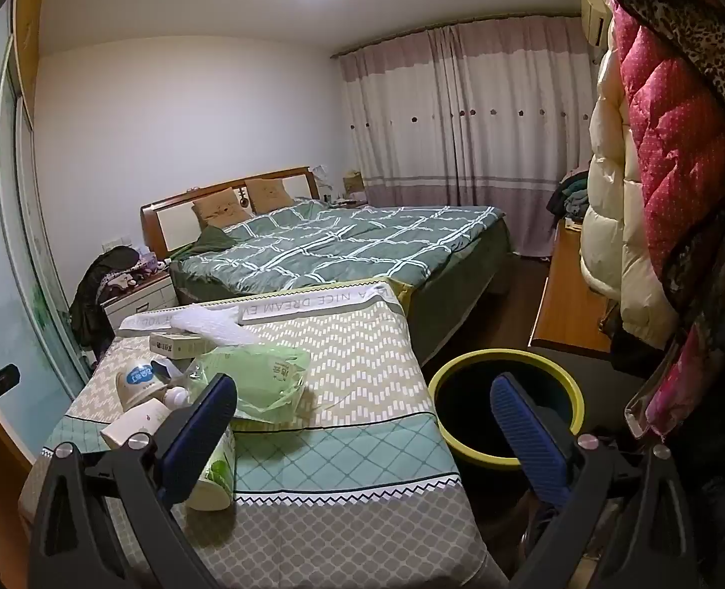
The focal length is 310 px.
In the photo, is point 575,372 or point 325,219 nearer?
point 575,372

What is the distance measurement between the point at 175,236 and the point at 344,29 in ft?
9.04

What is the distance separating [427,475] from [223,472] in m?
0.19

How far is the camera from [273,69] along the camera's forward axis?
2.61 meters

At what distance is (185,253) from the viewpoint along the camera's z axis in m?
2.00

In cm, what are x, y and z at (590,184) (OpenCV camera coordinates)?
(38.3, -18.4, 38.7)

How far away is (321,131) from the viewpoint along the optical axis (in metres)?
3.28

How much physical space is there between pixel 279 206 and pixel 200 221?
0.78 metres

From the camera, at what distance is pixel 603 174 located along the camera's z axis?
331 millimetres

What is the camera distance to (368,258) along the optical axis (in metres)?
1.39

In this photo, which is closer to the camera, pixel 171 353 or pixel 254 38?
pixel 171 353

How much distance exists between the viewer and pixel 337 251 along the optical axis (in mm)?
1569

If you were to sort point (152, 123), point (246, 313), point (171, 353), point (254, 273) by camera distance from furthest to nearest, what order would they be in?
point (152, 123) → point (254, 273) → point (246, 313) → point (171, 353)

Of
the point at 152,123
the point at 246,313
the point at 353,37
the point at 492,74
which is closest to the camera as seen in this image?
the point at 246,313

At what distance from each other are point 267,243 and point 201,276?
0.50 m

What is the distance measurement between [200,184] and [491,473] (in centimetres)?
286.1

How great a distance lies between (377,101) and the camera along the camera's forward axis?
3.08m

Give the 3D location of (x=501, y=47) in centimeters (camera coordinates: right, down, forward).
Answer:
(135.0, -239.8, 202.9)

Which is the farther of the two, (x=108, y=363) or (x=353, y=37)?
(x=353, y=37)

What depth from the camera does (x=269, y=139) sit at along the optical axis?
2.81 meters

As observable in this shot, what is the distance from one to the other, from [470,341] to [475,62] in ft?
8.79

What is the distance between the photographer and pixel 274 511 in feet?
0.73

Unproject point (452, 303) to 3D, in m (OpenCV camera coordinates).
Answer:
(0.410, 0.042, 1.370)
